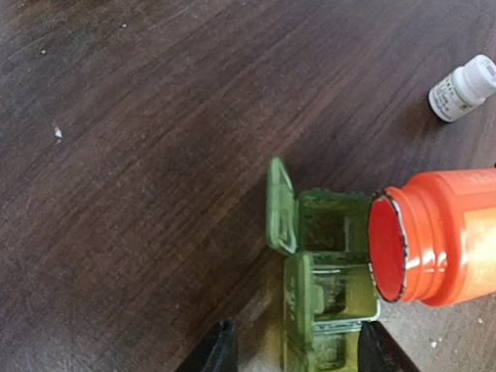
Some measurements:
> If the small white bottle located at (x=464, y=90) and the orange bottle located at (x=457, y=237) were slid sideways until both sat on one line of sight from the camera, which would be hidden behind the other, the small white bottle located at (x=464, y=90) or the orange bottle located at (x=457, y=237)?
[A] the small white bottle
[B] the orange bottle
[A] the small white bottle
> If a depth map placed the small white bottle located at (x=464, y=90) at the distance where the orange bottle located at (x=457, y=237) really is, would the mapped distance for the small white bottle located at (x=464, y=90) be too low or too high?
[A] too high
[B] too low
[B] too low
